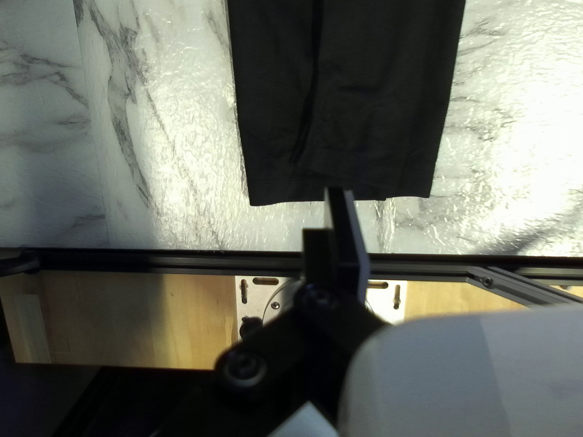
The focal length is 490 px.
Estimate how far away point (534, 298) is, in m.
0.447
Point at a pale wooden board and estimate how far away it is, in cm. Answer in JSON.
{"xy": [137, 320], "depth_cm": 57.4}
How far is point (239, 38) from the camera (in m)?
0.444
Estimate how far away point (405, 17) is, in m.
0.429
